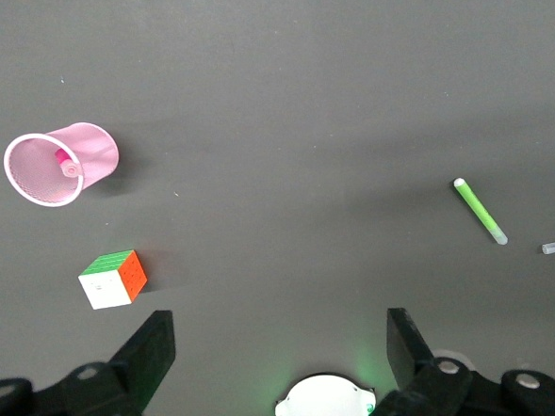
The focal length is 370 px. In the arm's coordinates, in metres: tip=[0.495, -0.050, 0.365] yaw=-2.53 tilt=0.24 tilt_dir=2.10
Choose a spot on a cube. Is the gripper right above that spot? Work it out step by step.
Cube: pixel (114, 279)
Going straight down, the gripper lands at: (302, 153)
Gap right in the picture ≈ -0.272 m
Gap up in the picture ≈ -0.168 m
Picture right, in the arm's axes = (cos(yaw), sin(yaw)) = (cos(-2.53), sin(-2.53)) = (-0.819, -0.574)
Picture up, in the arm's axes = (-sin(yaw), cos(yaw)) = (0.574, -0.819)
Move = gap right × picture right + gap up × picture up = -0.272 × (-0.819, -0.574) + (-0.168) × (0.574, -0.819) = (0.126, 0.294) m
Target = tip + move = (0.495, -0.050) + (0.126, 0.294) = (0.621, 0.244) m
Length of the move = √(0.126² + 0.294²) = 0.320 m
Lined up (within 0.02 m)? 0.320 ≥ 0.02, so no
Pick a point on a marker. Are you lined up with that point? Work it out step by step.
Marker: pixel (462, 185)
Going straight down, the gripper lands at: (302, 153)
Gap right in the picture ≈ 0.229 m
Gap up in the picture ≈ -0.048 m
Picture right, in the arm's axes = (cos(yaw), sin(yaw)) = (cos(-2.53), sin(-2.53)) = (-0.819, -0.574)
Picture up, in the arm's axes = (-sin(yaw), cos(yaw)) = (0.574, -0.819)
Move = gap right × picture right + gap up × picture up = 0.229 × (-0.819, -0.574) + (-0.048) × (0.574, -0.819) = (-0.215, -0.092) m
Target = tip + move = (0.495, -0.050) + (-0.215, -0.092) = (0.280, -0.142) m
Length of the move = √((-0.215)² + (-0.092)²) = 0.234 m
Lined up (within 0.02 m)? 0.234 ≥ 0.02, so no
